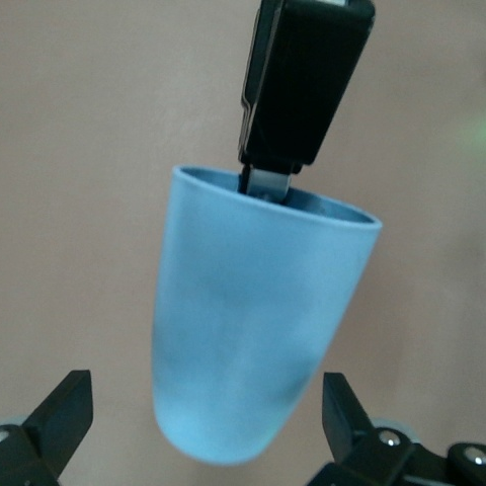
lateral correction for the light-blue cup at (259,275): right
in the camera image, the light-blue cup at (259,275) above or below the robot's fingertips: above
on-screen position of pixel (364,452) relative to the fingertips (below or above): below
